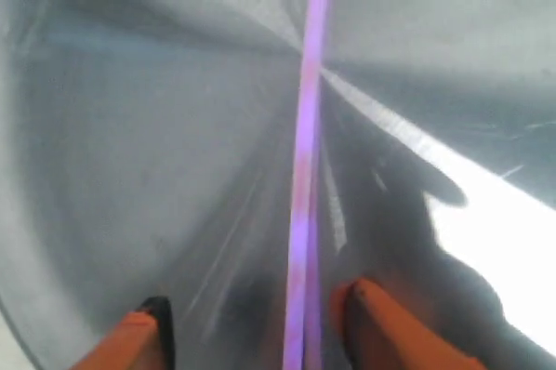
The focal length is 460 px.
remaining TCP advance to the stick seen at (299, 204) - 30 mm
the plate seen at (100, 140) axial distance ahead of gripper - 63 mm
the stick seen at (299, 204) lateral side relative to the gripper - Right
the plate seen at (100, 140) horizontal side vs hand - Left
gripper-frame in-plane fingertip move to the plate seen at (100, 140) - Left: 55 mm / up: 35 mm
